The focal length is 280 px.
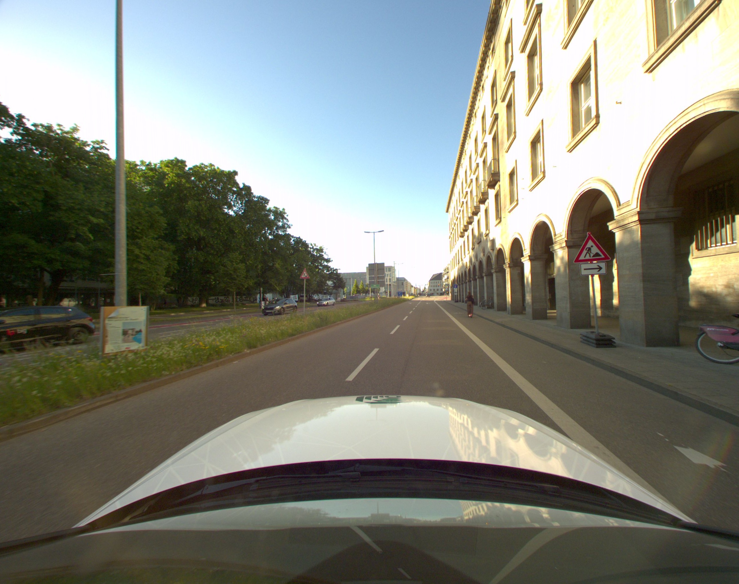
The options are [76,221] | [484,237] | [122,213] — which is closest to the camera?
[122,213]

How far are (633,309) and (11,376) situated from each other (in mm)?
12371

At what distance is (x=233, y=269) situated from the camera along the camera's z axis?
3104 centimetres

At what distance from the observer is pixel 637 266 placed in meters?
7.04

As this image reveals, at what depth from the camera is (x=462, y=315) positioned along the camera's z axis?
1973cm

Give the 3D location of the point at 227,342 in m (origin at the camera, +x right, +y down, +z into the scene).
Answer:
(-4.08, 1.42, 7.64)

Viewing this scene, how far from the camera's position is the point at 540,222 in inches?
520

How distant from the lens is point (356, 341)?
8.87 meters

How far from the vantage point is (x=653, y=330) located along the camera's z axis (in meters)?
6.85

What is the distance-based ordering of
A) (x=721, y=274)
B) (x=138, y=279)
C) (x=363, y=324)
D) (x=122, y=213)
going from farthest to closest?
(x=138, y=279) > (x=363, y=324) > (x=721, y=274) > (x=122, y=213)

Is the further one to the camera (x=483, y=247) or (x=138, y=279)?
(x=483, y=247)

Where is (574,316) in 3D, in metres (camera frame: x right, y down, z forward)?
(7.52, 0.97, 10.40)

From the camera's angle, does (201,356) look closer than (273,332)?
Yes

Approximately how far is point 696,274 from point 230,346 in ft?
47.3

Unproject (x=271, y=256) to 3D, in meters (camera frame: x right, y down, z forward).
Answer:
(-17.91, -5.81, 48.08)

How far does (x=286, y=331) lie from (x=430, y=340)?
4.89 metres

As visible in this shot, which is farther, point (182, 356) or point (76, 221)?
point (76, 221)

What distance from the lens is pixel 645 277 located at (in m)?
6.90

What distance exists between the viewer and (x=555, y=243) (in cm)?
1116

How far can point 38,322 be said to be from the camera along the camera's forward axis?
9077 millimetres

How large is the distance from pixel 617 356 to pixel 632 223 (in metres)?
3.54

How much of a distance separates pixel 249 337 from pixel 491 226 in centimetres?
2065

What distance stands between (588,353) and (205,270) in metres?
38.6
